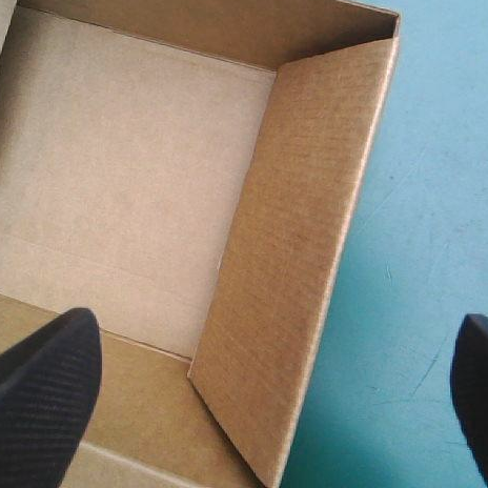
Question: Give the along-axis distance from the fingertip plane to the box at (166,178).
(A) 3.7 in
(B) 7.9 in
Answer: B

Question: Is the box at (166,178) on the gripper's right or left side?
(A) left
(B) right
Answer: A

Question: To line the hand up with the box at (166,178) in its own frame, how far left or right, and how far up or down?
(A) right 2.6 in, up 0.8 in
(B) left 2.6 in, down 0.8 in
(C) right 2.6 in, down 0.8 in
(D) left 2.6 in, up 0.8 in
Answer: B

